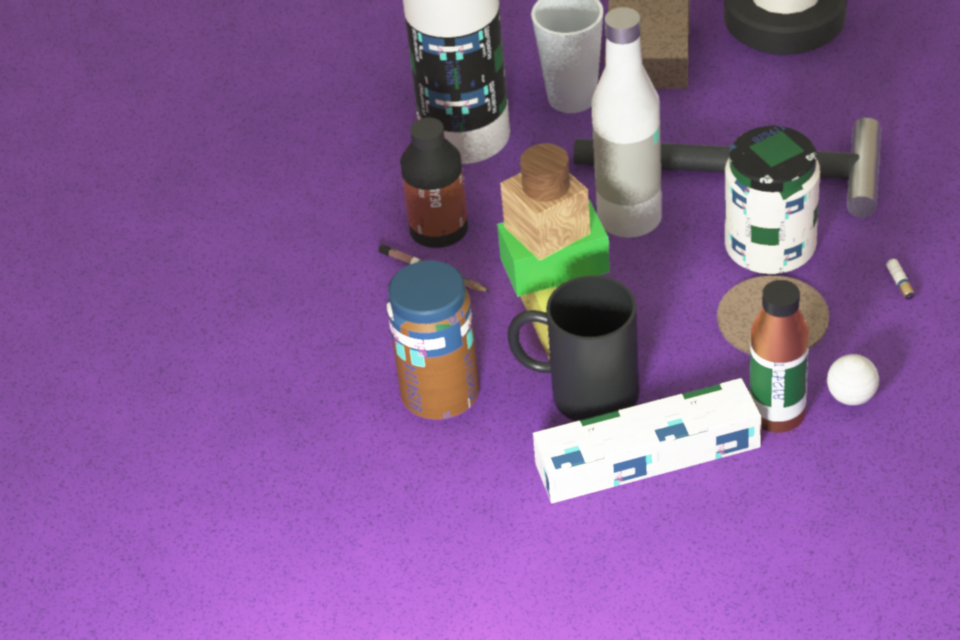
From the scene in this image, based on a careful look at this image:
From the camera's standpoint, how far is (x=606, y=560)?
176.4 cm

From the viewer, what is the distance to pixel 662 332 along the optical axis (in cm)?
193.6

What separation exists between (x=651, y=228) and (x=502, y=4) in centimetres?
37.9

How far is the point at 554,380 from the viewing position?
1859 mm

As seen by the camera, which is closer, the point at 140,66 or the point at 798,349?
the point at 798,349

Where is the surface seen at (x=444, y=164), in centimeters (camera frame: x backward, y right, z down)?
(-197.2, -3.2, -14.0)

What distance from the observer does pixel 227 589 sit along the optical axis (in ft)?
5.81

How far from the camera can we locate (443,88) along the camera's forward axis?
6.717ft

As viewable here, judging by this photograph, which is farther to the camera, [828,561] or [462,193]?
[462,193]

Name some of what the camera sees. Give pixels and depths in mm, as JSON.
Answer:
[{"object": "box", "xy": [647, 440], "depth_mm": 1795}, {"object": "mug", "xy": [587, 362], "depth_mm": 1811}]

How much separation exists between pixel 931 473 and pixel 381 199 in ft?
1.95

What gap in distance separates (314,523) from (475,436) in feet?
0.52

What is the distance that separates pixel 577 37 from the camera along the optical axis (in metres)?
2.07

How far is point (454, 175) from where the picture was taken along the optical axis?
6.502 ft

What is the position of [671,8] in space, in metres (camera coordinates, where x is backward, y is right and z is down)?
(-2.192, 0.191, -0.311)

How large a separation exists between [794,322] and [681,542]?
0.655ft

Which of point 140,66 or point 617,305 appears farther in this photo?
point 140,66

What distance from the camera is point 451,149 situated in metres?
1.98
